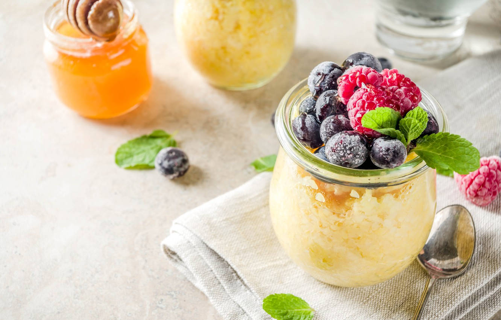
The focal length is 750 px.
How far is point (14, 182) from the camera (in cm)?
43.0
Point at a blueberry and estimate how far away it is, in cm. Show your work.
Position in the image: (347, 149)
Endpoints: (325, 149), (368, 149)
Apparent span = 368 - 325 = 43 px
Physical span: about 1.7 cm
Depth = focal length * physical span / apparent span = 750 * 1.7 / 43 = 29.7 cm
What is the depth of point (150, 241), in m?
0.40
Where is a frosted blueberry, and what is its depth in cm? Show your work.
Position in the image: (172, 162)
Endpoints: (155, 157), (189, 167)
Apparent span = sqrt((189 - 155)^2 + (167 - 157)^2) = 35 px
Physical span: about 2.0 cm
Depth = focal length * physical span / apparent span = 750 * 2.0 / 35 = 42.9 cm
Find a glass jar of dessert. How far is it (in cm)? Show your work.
Position in the image: (349, 206)
Endpoints: (275, 164), (421, 248)
Apparent span = sqrt((421 - 275)^2 + (248 - 164)^2) = 168 px
Physical span: about 7.3 cm
Depth = focal length * physical span / apparent span = 750 * 7.3 / 168 = 32.6 cm
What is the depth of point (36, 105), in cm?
48.6
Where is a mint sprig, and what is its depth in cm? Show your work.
Position in the image: (428, 145)
Endpoints: (368, 112), (479, 167)
Apparent span = sqrt((479 - 368)^2 + (167 - 112)^2) = 124 px
Physical span: about 4.9 cm
Depth = focal length * physical span / apparent span = 750 * 4.9 / 124 = 29.6 cm
